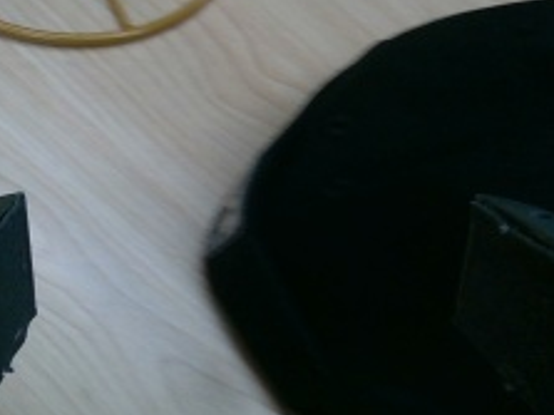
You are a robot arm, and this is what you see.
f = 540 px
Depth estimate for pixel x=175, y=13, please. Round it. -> 23 cm
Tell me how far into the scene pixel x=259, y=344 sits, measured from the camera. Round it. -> 18 cm
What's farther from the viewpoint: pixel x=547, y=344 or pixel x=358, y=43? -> Pixel x=358, y=43
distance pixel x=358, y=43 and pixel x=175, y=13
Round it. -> 9 cm
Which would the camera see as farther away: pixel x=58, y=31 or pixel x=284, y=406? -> Pixel x=58, y=31
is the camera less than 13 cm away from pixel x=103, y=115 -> No
